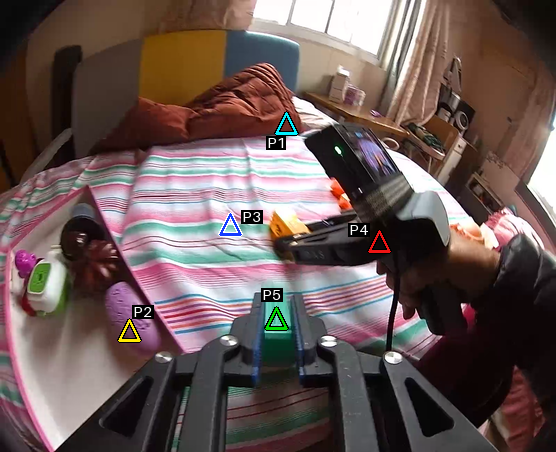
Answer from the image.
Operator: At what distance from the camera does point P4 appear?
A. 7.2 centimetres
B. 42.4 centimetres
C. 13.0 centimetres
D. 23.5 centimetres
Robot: C
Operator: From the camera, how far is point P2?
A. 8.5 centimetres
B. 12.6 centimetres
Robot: B
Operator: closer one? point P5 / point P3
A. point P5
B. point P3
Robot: A
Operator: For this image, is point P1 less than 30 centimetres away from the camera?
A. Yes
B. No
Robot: B
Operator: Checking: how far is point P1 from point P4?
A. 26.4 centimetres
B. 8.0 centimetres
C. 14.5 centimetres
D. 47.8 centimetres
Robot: D
